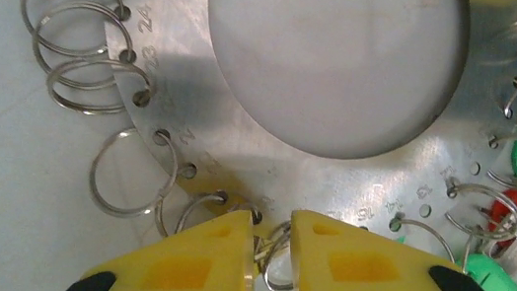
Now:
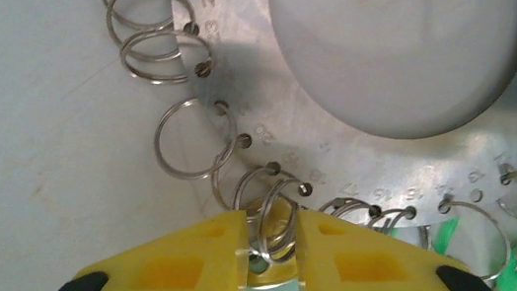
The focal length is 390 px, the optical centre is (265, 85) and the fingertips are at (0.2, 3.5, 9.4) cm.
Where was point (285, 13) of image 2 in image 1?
[226, 35]
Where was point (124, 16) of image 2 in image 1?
[53, 42]
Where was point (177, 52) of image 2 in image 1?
[112, 80]
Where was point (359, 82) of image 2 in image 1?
[305, 103]
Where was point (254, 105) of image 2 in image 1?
[197, 132]
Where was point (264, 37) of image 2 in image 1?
[206, 61]
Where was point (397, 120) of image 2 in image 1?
[343, 141]
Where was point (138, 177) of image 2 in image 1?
[70, 215]
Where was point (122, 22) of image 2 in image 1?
[51, 48]
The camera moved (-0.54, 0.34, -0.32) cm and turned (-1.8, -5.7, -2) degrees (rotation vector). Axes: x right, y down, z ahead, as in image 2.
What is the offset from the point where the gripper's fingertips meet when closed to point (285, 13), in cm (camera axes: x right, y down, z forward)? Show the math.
Same point in image 1: (226, 35)
Lens distortion: small
Corrected for the turn = (226, 35) rotated by (1.8, 5.7, 2) degrees = (267, 22)
Disparity in x = 267 - 285 = -18 px
Pixels from centre = 267 - 265 = 2 px
Depth = (focal length * move right - pixels from centre * move ahead) / disparity = (390 * (-0.54) - 2 * (-0.32)) / (-18) = (-210.6 - (-0.64)) / (-18) = -209.96 / (-18) = 11.7 cm
Right of the camera = (x - centre x) * depth / focal length = (285 - 265) * 11.7 / 390 = 0.6 cm
Down from the camera = (y - centre y) * depth / focal length = (13 - 85) * 11.7 / 390 = -2.2 cm
From the fingertips = (right, down, depth) - fingertips = (0.6, -2.2, 11.7) - (0.2, 3.5, 9.4) = (0.4, -5.7, 2.3) cm
Between the fingers? no
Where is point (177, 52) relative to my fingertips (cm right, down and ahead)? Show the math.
Same point in image 1: (112, 80)
Lens distortion: small
Corrected for the turn = (112, 80) rotated by (1.8, 5.7, 2) degrees = (156, 64)
Disparity in x = 156 - 177 = -21 px
Pixels from centre = 156 - 265 = -109 px
Depth = (focal length * move right - pixels from centre * move ahead) / disparity = (390 * (-0.54) - (-109) * (-0.32)) / (-21) = (-210.6 - 34.88) / (-21) = -245.48 / (-21) = 11.7 cm
Right of the camera = (x - centre x) * depth / focal length = (177 - 265) * 11.7 / 390 = -2.6 cm
Down from the camera = (y - centre y) * depth / focal length = (52 - 85) * 11.7 / 390 = -1.0 cm
From the fingertips = (right, down, depth) - fingertips = (-2.6, -1.0, 11.7) - (0.2, 3.5, 9.4) = (-2.8, -4.5, 2.3) cm
Between the fingers? no
